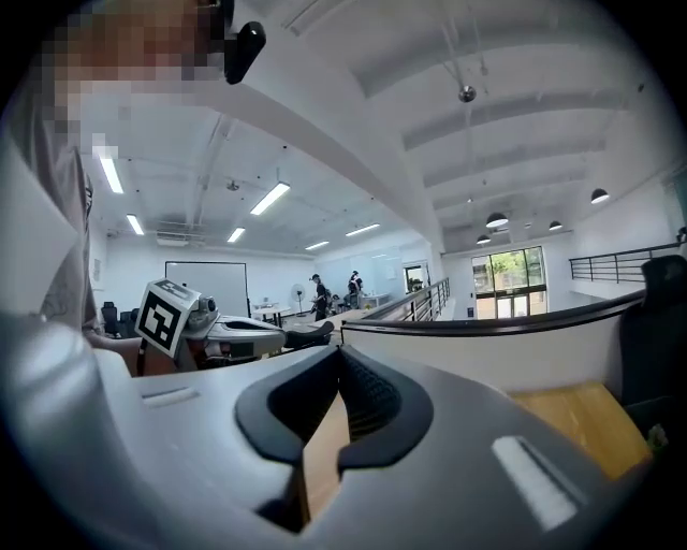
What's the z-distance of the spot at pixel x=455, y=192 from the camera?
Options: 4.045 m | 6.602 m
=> 4.045 m
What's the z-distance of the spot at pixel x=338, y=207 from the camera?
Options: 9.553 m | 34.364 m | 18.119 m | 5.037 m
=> 5.037 m
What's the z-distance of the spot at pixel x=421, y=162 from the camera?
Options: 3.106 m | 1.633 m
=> 3.106 m
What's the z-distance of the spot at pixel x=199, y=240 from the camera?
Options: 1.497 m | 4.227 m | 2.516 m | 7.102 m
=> 4.227 m
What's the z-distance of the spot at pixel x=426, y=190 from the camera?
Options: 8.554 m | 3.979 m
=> 3.979 m
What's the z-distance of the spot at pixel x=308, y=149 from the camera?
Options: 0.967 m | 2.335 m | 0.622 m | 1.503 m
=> 0.967 m
